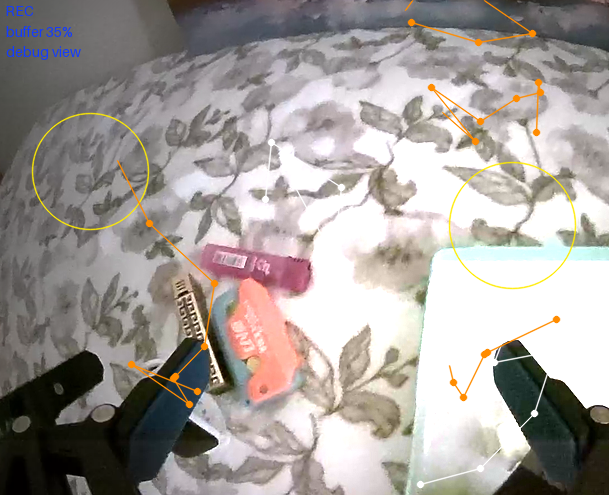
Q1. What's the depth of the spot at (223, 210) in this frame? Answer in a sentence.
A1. That's 25.8 centimetres.

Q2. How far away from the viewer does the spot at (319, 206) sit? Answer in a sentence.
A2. The depth is 23.3 centimetres.

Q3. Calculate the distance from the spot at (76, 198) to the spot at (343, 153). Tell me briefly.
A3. roughly 32.5 centimetres

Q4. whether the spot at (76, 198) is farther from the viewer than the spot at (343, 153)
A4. yes

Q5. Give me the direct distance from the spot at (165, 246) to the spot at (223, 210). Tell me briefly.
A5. About 5.9 centimetres, straight-line.

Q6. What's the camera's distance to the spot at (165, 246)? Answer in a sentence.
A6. Its depth is about 26.3 centimetres.

